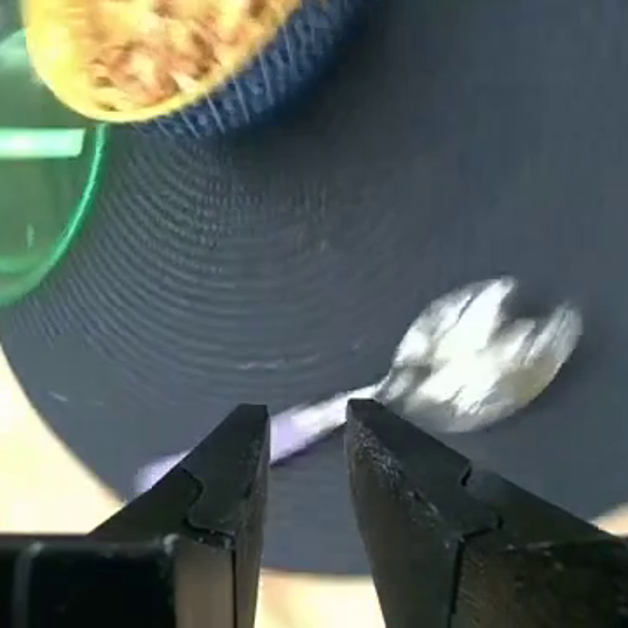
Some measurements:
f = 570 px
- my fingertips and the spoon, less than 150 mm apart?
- yes
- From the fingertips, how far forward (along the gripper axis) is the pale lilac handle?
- 71 mm
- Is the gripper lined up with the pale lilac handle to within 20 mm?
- no
